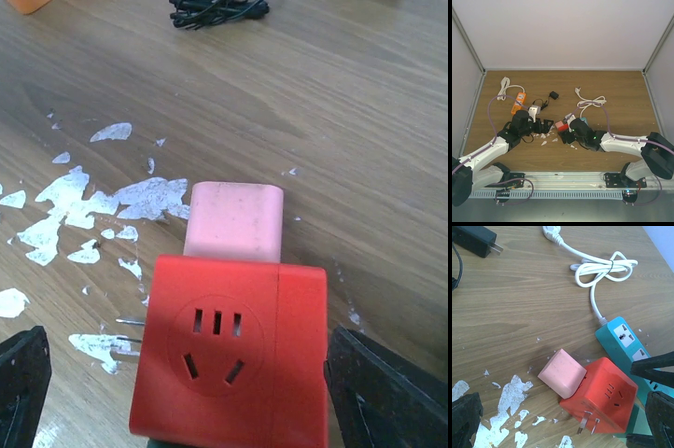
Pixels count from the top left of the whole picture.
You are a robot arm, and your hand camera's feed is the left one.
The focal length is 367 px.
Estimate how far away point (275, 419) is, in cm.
10.5
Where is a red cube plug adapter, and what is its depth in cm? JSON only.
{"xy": [227, 355], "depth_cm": 11.4}
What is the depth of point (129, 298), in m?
0.187
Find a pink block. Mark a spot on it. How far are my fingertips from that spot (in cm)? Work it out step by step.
Where the fingertips would meet: at (189, 351), depth ≈ 9.6 cm
Pink block: at (234, 223), depth ≈ 15.7 cm
Ahead = object depth - fingertip depth = 15.7 - 9.6 = 6.1 cm
Right of the fingertips ≈ 2.0 cm
Down from the fingertips ≈ -3.4 cm
Total distance = √(ahead² + right² + down²) = √(6.1² + 2.0² + (-3.4)²) = 7.3 cm
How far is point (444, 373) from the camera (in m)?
0.154
